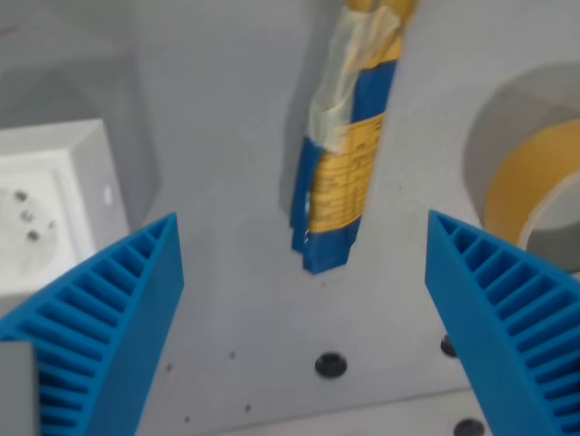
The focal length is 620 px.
### How far does point (4,189) lie from the point of view of this shot?
26.2cm.

### Check whether point (49,406) lies at a greater depth than point (244,69). True or false?
False.

### Please report the distance between the lens and point (4,409).
8.5cm.

### Give me the direct distance from point (4,189) to point (324,154).
13.4cm.

